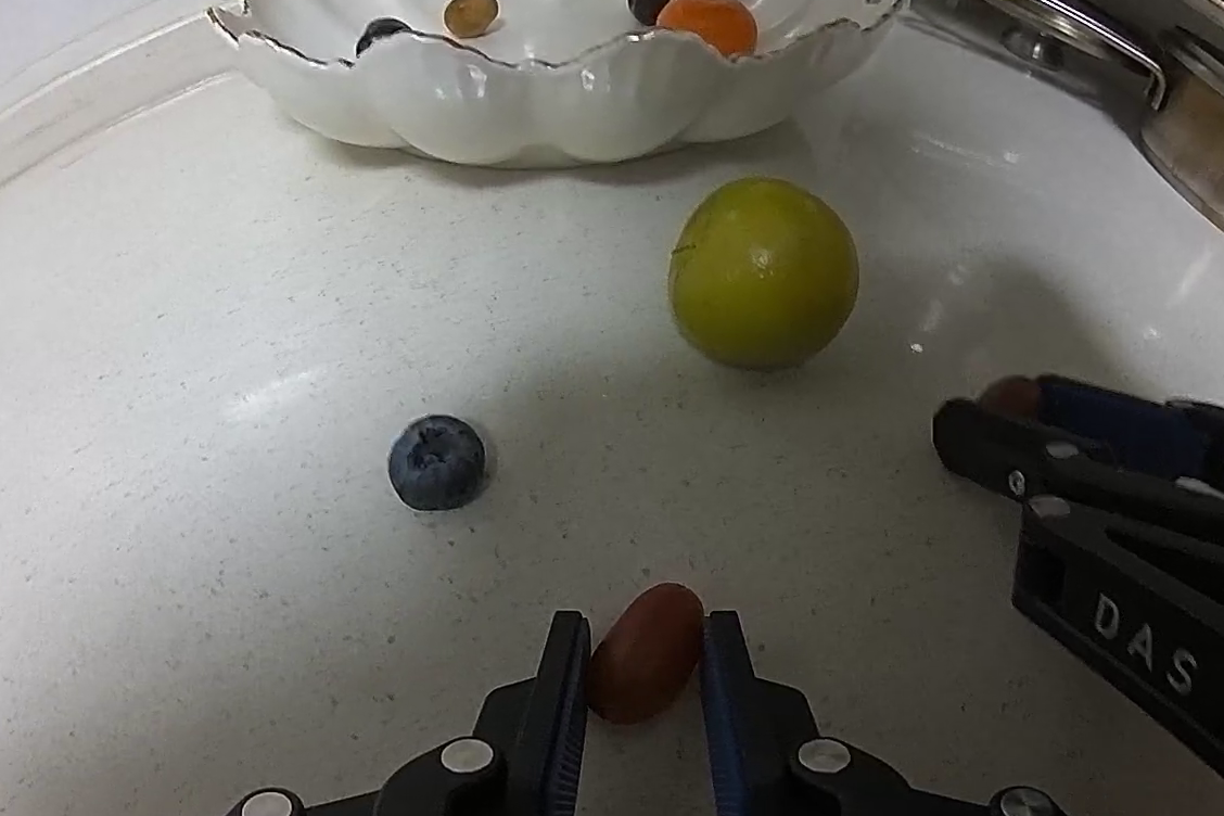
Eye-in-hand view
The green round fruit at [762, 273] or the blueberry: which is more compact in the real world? The blueberry
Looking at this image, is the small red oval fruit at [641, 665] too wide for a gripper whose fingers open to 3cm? No
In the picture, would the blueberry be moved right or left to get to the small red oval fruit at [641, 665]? Right
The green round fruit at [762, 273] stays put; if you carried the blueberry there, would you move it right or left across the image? Right
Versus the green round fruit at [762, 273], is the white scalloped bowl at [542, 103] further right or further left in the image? Left
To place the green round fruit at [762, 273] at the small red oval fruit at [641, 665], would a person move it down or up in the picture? Down
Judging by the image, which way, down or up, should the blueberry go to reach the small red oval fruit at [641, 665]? Down
